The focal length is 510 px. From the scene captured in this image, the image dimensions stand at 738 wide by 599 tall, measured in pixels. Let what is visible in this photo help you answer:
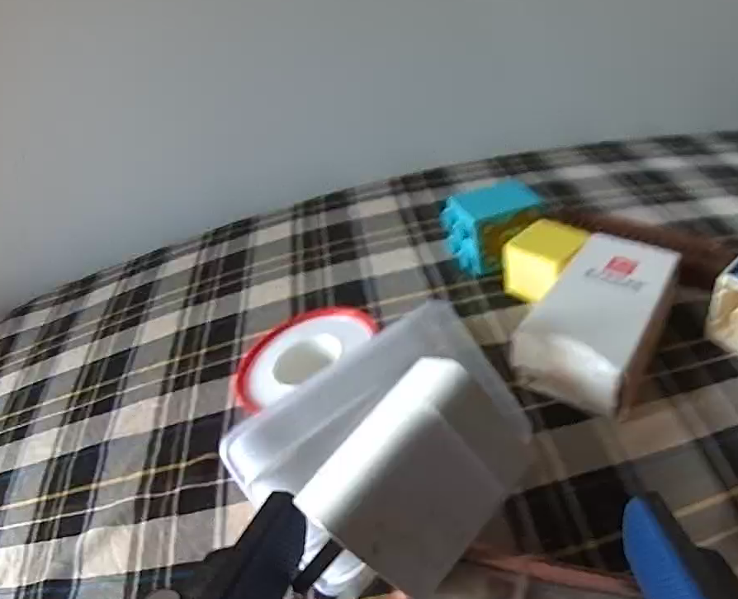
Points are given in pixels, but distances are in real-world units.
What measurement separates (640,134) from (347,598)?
1.327ft

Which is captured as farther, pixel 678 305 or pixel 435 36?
pixel 435 36

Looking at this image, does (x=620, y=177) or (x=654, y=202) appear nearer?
(x=654, y=202)

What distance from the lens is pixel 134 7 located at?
0.293 meters

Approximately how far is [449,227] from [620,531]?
170mm

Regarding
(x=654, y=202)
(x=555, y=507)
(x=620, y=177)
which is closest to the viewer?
(x=555, y=507)

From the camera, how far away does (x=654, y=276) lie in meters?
0.175

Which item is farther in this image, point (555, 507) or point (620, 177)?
point (620, 177)

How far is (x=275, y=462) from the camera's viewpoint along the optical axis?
13.4 cm

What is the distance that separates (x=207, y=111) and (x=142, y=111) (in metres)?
0.052

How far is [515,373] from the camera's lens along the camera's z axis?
0.628 ft

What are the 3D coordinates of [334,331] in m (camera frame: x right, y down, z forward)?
(-0.013, 0.012, 0.198)

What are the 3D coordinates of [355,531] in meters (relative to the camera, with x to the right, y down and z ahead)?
(-0.004, 0.049, 0.100)

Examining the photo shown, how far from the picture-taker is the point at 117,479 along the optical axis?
198 mm

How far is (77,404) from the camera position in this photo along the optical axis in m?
0.252

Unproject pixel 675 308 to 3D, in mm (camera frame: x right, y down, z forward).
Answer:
(133, 1, 194)

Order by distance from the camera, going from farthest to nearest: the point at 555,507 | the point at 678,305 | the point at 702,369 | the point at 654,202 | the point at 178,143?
the point at 178,143 → the point at 654,202 → the point at 678,305 → the point at 702,369 → the point at 555,507

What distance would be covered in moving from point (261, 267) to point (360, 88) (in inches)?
5.75

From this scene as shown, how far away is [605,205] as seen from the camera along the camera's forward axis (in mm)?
285

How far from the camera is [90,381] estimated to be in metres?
0.267

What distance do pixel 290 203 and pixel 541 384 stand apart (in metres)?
0.268

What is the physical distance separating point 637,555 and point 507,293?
159 millimetres

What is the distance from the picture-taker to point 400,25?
32.0 centimetres
